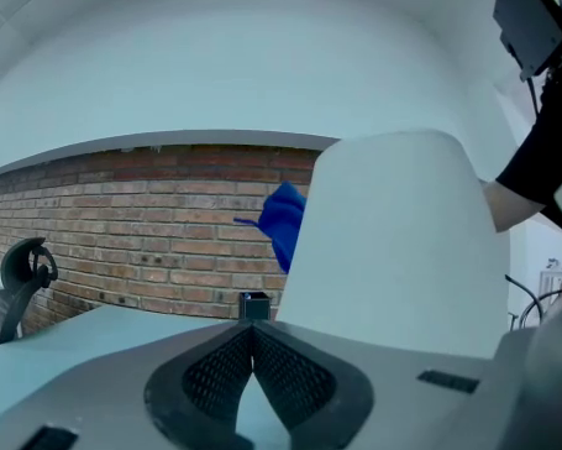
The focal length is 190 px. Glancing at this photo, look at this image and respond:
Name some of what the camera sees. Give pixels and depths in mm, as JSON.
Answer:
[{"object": "cloth", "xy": [285, 224], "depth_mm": 266}, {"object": "shade", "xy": [388, 244], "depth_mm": 97}]

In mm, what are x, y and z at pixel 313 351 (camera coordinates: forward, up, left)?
(73, -55, -15)

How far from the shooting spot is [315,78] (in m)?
0.660

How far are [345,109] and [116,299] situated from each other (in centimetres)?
120.6

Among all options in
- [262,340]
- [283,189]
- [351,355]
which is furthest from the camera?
[283,189]

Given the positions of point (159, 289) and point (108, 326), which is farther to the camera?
point (159, 289)

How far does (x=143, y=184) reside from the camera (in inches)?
24.94

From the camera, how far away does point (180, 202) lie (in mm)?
655

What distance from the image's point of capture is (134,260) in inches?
23.42

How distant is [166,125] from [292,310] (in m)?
0.721

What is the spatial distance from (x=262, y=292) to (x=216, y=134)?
1.913 ft

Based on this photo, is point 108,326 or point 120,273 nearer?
point 108,326

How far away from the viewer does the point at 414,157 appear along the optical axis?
0.331ft

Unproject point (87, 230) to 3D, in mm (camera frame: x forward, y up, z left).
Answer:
(562, -24, 846)

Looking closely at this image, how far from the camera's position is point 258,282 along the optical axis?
67.4 cm

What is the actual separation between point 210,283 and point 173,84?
31.75 inches

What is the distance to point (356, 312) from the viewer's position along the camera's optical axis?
0.095m

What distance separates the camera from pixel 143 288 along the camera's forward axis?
0.590 metres
